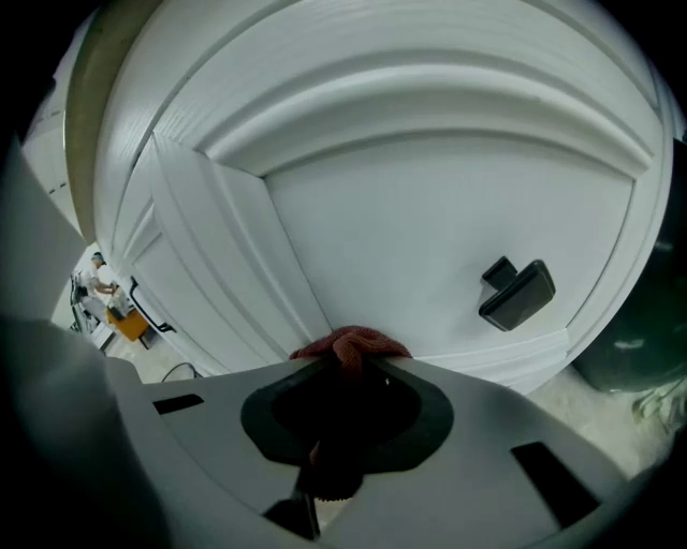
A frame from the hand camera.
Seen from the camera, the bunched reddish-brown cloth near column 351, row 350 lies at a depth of 98 millimetres.
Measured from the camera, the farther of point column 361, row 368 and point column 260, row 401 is point column 361, row 368.
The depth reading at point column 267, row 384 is 60 millimetres.
